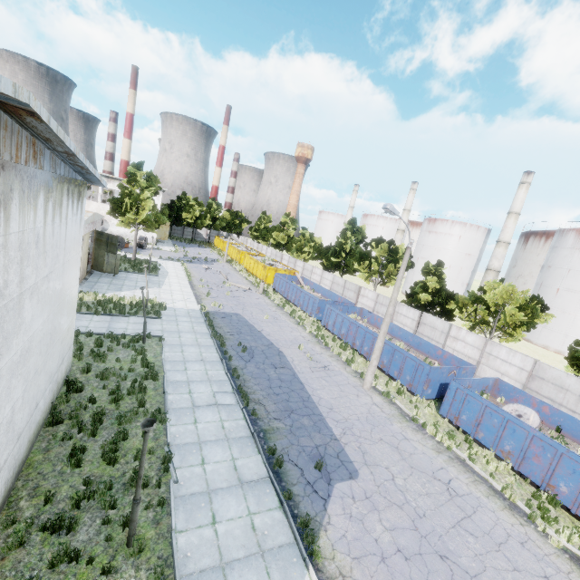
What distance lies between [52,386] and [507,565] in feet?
50.5

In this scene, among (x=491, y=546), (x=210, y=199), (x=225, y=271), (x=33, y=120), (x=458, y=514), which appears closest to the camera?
(x=33, y=120)

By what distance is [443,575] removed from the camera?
781cm

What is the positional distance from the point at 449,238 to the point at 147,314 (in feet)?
188

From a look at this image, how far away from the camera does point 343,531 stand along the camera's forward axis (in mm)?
8375

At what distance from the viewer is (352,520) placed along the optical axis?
8.77m

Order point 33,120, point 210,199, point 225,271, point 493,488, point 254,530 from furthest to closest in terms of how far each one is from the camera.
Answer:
point 210,199, point 225,271, point 493,488, point 254,530, point 33,120

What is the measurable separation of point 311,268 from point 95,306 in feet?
97.5

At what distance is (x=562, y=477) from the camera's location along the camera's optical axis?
11281 mm

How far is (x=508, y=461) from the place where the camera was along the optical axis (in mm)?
12703

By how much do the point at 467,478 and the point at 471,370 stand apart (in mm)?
8460

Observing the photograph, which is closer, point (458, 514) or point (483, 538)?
point (483, 538)

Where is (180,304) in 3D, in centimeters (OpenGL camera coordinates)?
(-914, -125, -2428)

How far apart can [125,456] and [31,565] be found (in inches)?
122

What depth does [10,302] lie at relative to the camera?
5.93 m

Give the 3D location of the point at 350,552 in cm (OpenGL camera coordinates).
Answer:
(163, -711, -786)

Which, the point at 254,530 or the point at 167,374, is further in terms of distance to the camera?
the point at 167,374

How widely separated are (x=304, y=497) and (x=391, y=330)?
60.3ft

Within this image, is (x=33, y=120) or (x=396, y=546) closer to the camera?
(x=33, y=120)

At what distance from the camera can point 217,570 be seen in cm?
677

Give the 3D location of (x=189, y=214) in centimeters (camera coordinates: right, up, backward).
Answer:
(-2324, 1756, -6731)

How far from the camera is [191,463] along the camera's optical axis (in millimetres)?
9445

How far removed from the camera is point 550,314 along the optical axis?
22.5 metres
